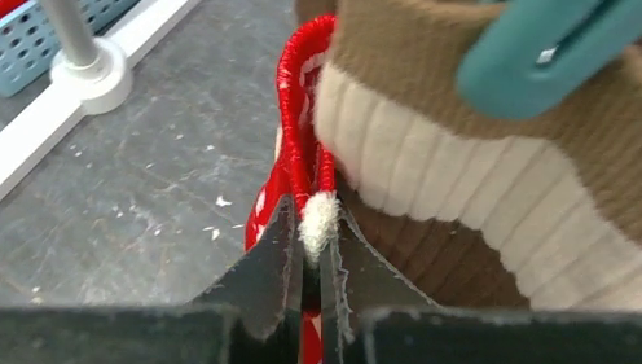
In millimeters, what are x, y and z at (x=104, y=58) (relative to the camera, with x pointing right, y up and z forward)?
(-165, 94, 419)

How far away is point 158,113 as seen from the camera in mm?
449

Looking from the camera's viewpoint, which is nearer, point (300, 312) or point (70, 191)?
point (300, 312)

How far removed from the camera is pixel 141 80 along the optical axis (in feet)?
1.499

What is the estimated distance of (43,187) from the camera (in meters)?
0.419

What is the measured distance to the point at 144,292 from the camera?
402 mm

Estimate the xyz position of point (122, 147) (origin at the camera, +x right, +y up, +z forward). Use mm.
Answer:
(-155, 28, 436)

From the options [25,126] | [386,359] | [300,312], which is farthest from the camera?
[25,126]

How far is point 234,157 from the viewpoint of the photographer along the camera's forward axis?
443 millimetres

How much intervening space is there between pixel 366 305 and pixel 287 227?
0.128 ft

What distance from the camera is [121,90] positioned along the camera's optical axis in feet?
1.435

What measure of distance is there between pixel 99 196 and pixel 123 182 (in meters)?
0.020

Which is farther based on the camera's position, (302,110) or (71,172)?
(71,172)

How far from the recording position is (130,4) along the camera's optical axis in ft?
1.554

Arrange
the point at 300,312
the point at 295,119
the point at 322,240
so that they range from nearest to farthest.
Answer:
the point at 300,312 → the point at 322,240 → the point at 295,119

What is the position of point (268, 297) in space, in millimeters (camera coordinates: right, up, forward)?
(-8, -16, 81)

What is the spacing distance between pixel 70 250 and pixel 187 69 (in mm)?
170

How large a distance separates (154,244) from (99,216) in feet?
0.153

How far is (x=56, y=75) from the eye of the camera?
42.0 centimetres

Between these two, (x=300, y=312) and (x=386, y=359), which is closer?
(x=386, y=359)

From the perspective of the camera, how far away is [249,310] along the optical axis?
7.6cm
